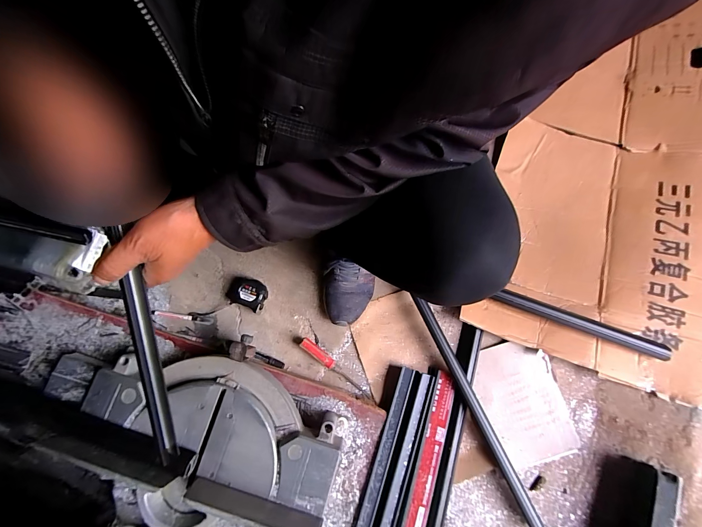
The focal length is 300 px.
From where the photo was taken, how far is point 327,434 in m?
0.55

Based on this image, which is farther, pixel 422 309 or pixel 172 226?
pixel 422 309

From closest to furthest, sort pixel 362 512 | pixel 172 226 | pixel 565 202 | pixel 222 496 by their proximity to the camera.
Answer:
pixel 172 226, pixel 222 496, pixel 362 512, pixel 565 202

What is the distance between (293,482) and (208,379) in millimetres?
235

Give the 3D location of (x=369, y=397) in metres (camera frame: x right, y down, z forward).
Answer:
(0.039, 0.283, 0.641)

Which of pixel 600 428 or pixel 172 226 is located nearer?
pixel 172 226

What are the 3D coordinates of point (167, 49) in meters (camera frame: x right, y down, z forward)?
(-0.107, -0.125, 0.177)

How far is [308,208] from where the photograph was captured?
297 millimetres

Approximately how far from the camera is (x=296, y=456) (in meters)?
0.53

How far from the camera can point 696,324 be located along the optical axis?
0.58 m

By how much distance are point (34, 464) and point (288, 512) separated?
0.53m

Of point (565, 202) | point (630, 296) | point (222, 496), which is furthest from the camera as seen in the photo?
point (565, 202)

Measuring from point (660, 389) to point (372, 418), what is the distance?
1.847 feet

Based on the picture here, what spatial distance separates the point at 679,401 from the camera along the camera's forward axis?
57.2 cm

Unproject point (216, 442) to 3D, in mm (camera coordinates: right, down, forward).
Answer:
(-238, 317, 535)

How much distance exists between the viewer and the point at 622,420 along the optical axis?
600 millimetres

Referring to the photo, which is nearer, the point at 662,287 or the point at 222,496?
the point at 222,496

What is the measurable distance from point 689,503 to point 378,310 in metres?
0.65

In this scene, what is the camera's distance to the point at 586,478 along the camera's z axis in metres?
0.59

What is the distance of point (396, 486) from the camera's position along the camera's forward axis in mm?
579

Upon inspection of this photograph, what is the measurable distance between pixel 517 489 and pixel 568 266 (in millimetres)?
466

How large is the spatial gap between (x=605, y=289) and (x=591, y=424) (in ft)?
0.91

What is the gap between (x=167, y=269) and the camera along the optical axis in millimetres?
313
